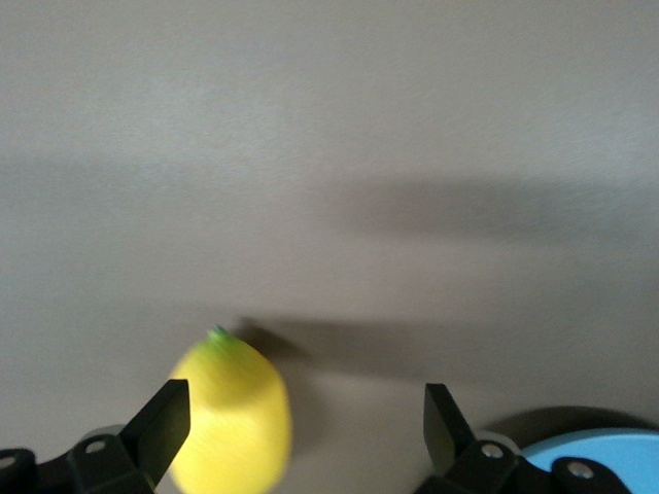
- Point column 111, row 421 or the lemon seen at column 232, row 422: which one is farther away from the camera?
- Point column 111, row 421 lies farther out.
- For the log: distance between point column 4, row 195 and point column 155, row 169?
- Looks like 0.093 m.
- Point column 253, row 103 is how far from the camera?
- Roughly 0.206 m.
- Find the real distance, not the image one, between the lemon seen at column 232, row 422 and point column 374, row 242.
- My estimate is 0.114 m.
